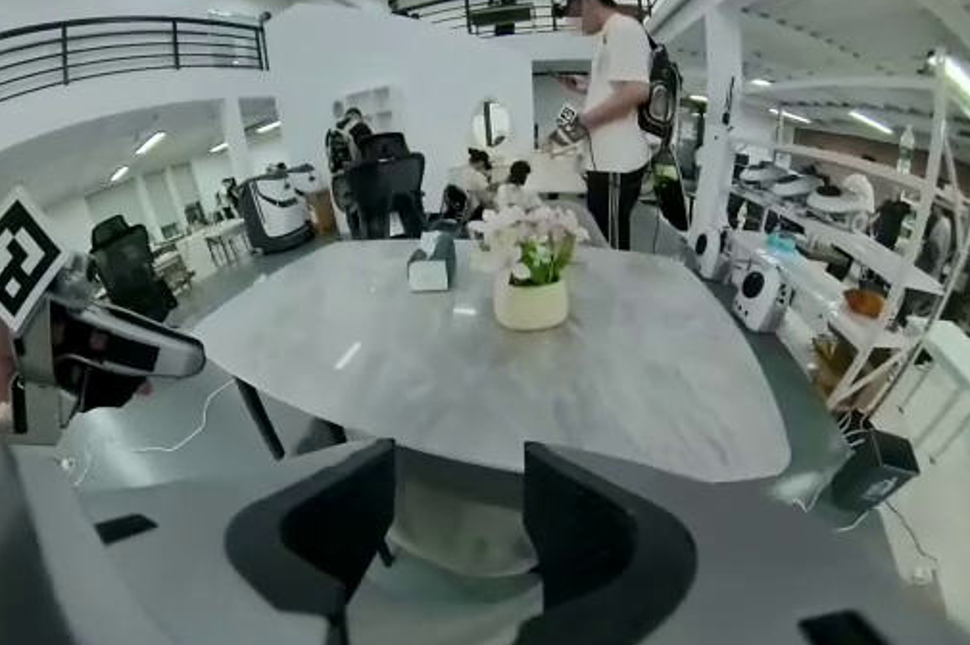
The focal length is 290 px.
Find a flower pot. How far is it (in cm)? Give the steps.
Location: (533, 302)
Endpoints: (494, 301), (567, 301)
Size in pixels = 567 - 494 = 73 px
Physical size: about 11.7 cm
Distance from the camera = focal length * physical size / size in pixels = 290 * 11.7 / 73 = 46.5 cm
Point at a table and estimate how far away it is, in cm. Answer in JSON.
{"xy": [486, 371], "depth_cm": 39.6}
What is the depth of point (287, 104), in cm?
350.9
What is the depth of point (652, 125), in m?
0.97
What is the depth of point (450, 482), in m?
0.52
